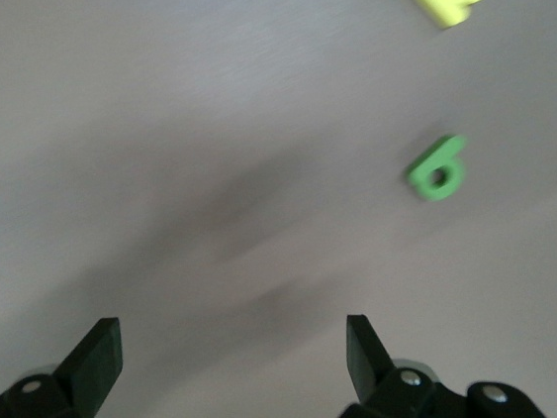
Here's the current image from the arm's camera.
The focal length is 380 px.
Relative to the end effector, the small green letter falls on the right.
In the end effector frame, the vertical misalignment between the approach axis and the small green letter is 5.8 centimetres up.
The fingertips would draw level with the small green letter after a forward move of 4.6 centimetres.
